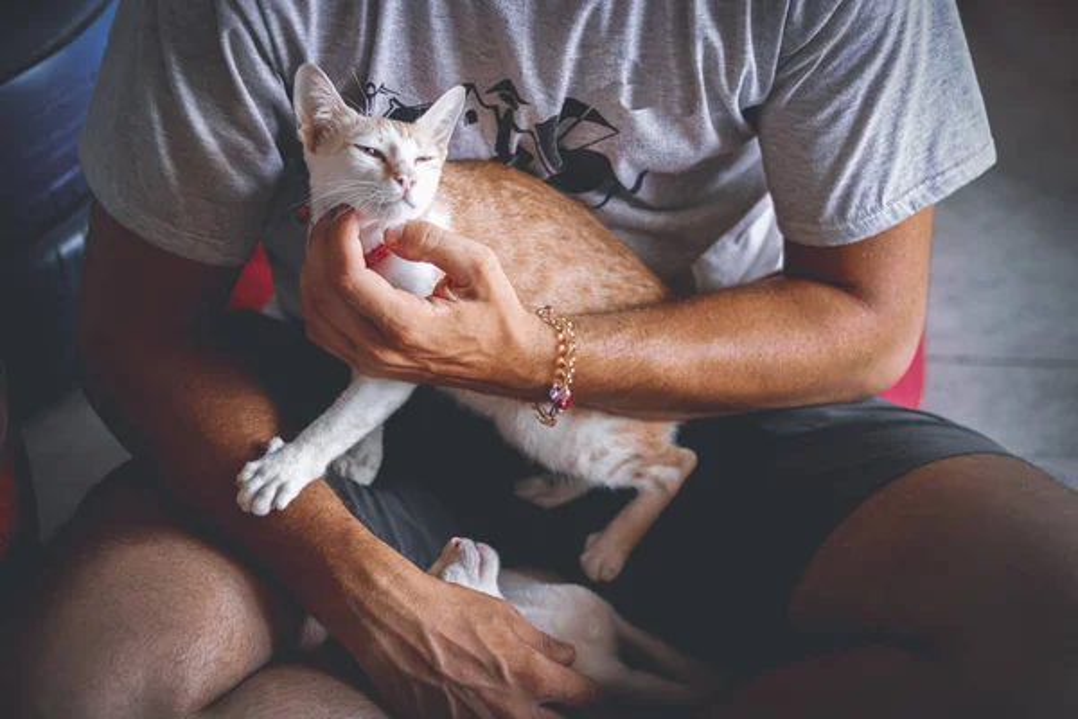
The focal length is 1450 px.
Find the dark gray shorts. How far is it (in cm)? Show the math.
Position in the image: (692, 541)
Opposite edges: (353, 509), (999, 450)
Span in the image = √((999 − 353)² + (509 − 450)²) = 649 px
Actual span ≈ 46.8 cm
Depth = focal length × actual span ÷ span in the image = 1450 × 46.8 ÷ 649 = 104.6 cm
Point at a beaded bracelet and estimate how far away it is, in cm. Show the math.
Position in the image: (559, 367)
Opposite edges: (554, 425), (563, 317)
Span in the image = √((563 − 554)² + (425 − 317)²) = 108 px
Actual span ≈ 7.3 cm
Depth = focal length × actual span ÷ span in the image = 1450 × 7.3 ÷ 108 = 98.0 cm
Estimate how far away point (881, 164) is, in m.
0.961
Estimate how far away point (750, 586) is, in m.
1.000
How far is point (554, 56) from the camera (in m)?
0.958
